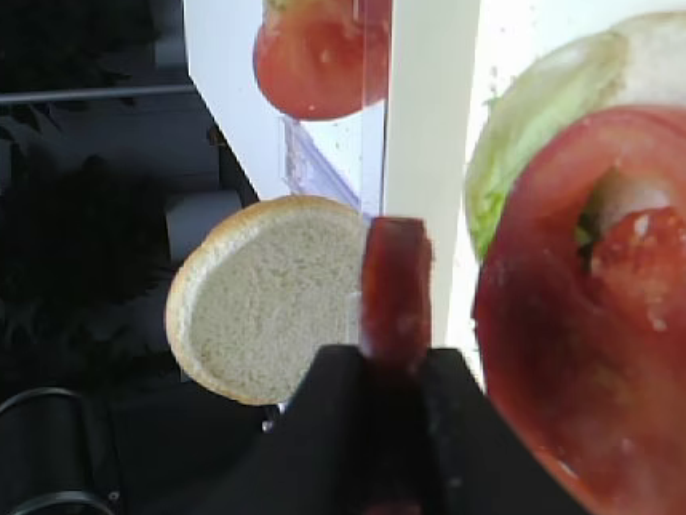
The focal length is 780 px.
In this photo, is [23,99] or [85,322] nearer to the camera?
[23,99]

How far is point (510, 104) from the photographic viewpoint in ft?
0.529

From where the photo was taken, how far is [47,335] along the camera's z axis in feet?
12.128

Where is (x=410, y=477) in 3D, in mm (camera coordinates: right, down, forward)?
(9, 30, 110)

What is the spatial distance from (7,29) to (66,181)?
701 millimetres

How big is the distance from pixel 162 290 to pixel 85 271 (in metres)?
0.353

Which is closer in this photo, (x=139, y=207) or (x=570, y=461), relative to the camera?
(x=570, y=461)

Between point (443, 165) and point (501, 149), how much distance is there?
0.076 meters

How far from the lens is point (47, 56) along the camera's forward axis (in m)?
3.247

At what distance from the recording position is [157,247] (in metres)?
3.756

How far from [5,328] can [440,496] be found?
3.865 m

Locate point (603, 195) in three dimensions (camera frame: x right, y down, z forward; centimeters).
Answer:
(4.9, -1.2, 14.5)

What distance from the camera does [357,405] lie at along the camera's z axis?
105 mm

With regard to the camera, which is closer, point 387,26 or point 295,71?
point 387,26

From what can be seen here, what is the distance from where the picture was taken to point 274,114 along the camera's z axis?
0.470 metres

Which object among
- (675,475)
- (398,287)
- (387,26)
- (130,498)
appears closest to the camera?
(398,287)

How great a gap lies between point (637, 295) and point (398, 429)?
0.053 meters

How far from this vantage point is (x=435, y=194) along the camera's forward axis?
248 millimetres

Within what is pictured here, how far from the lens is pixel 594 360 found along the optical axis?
0.474 feet

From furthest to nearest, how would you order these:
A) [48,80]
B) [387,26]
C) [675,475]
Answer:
[48,80] > [387,26] > [675,475]

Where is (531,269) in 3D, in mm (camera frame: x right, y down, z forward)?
(38, 2, 155)

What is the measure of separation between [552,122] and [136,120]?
3.617 metres

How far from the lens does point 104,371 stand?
382.0cm
